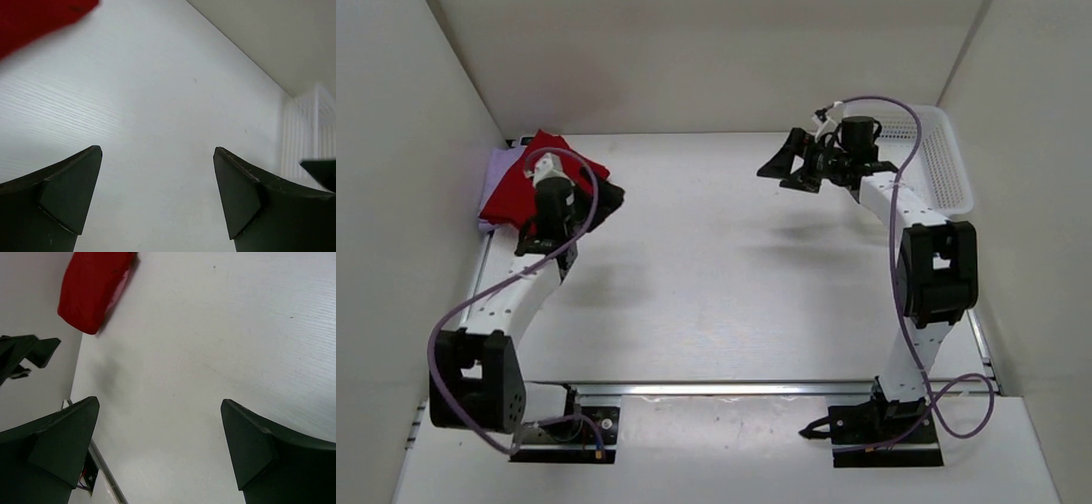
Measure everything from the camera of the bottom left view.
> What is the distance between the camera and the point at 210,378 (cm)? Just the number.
32.8
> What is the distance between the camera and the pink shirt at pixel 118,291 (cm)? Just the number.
53.3
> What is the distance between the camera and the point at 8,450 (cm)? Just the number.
6.7
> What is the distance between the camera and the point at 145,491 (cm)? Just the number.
44.2
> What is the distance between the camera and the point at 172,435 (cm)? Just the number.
38.6
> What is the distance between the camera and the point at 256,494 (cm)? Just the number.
9.4
